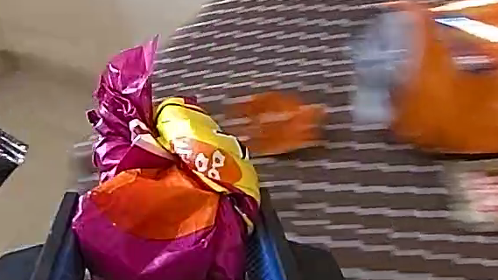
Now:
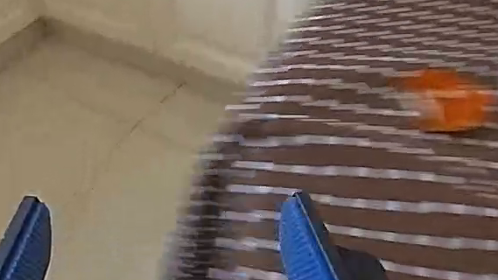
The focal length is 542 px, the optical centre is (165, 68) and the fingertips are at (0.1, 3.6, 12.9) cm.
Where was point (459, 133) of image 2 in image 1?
[289, 155]
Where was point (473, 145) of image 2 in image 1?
[305, 167]
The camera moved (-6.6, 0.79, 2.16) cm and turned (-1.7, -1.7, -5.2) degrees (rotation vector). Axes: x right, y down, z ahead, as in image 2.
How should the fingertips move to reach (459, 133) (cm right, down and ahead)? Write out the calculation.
Same point in image 1: (289, 155)
Lens distortion: too large to triangulate
Depth by eye: about 19.7 cm
Right of the camera: about 12.0 cm
Down from the camera: about 2.6 cm
Offset = (right, down, depth) - fingertips = (12.0, 2.6, 19.7) - (0.1, 3.6, 12.9) = (11.9, -1.0, 6.8) cm
Between the fingers? no
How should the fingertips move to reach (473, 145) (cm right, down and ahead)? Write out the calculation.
Same point in image 1: (305, 167)
Lens distortion: too large to triangulate
Depth by eye: about 19.0 cm
Right of the camera: about 12.3 cm
Down from the camera: about 3.1 cm
Offset = (right, down, depth) - fingertips = (12.3, 3.1, 19.0) - (0.1, 3.6, 12.9) = (12.2, -0.5, 6.1) cm
Between the fingers? no
